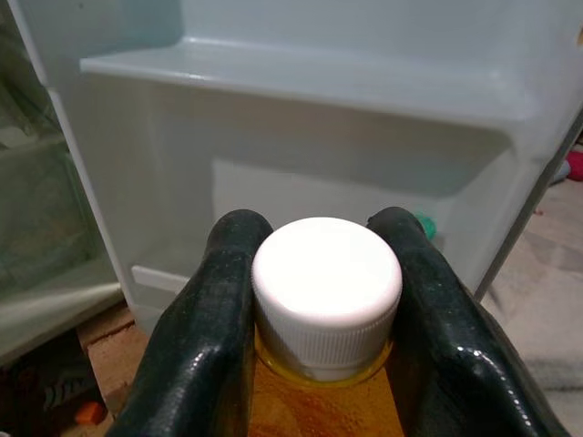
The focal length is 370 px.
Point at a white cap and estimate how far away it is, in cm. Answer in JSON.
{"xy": [326, 281], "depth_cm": 6.5}
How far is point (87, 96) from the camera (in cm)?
28.1
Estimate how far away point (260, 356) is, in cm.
7.1
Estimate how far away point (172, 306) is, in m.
0.064
